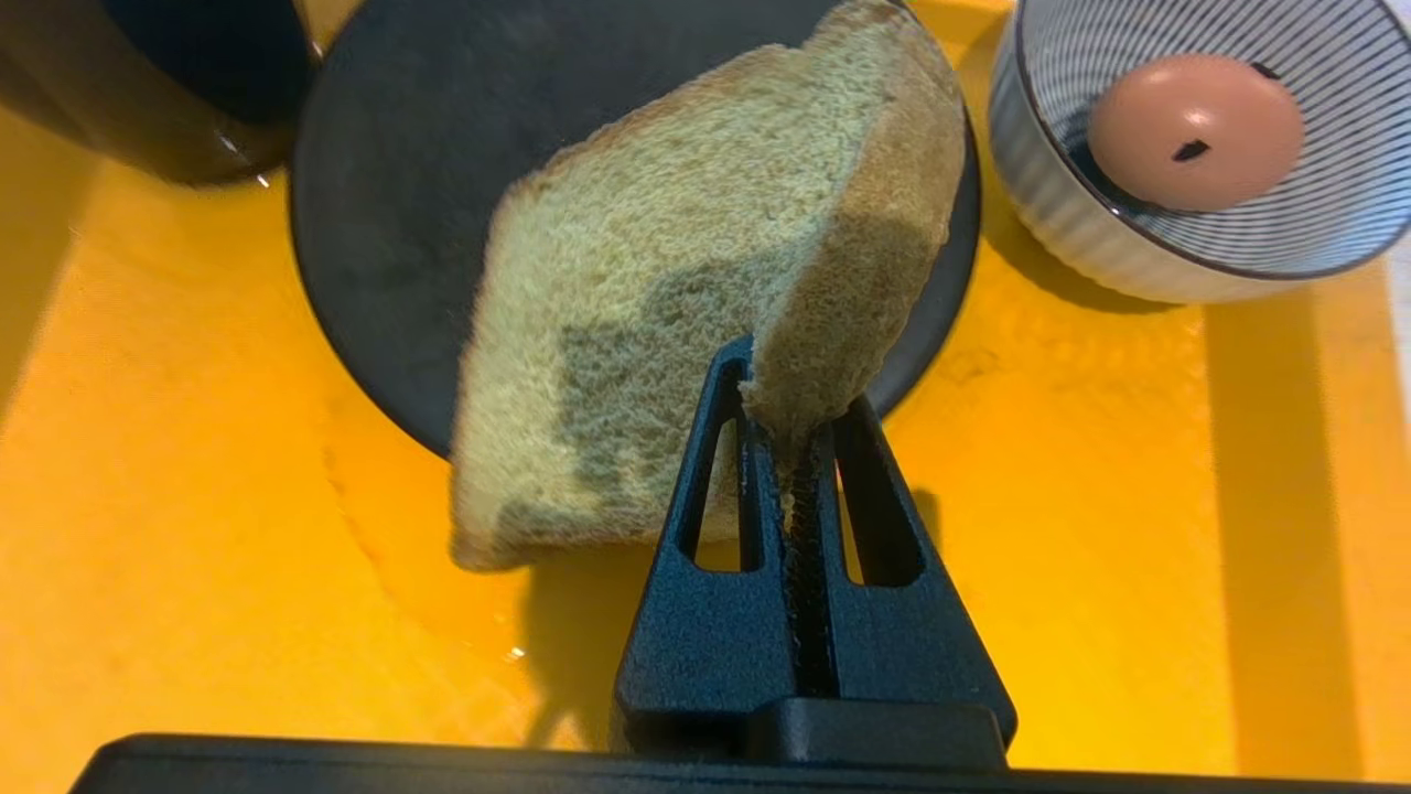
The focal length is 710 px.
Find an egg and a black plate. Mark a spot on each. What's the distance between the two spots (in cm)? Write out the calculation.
Egg: at (1196, 133), depth: about 19.8 cm
Black plate: at (387, 220), depth: about 19.8 cm
Gap in the image plane: about 22.9 cm
Depth gap = 19.8 - 19.8 = 0.0 cm
Total distance = sqrt(gap in the image plane^2 + depth gap^2) = sqrt(22.9^2 + 0.0^2) = 22.9 cm
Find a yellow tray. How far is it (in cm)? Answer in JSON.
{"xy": [165, 495], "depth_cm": 19.0}
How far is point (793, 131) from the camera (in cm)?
12.6
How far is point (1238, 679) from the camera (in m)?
0.202
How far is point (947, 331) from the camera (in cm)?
20.0
